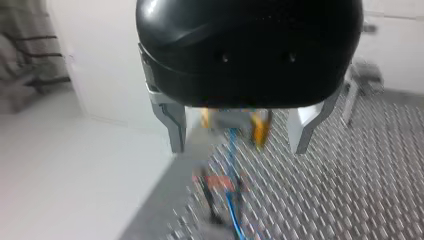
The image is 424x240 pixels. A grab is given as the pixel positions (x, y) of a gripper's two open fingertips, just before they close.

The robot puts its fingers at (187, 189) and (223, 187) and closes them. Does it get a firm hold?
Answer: Yes

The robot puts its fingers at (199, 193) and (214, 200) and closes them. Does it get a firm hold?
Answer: No

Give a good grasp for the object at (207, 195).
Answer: [[185, 194], [225, 190]]

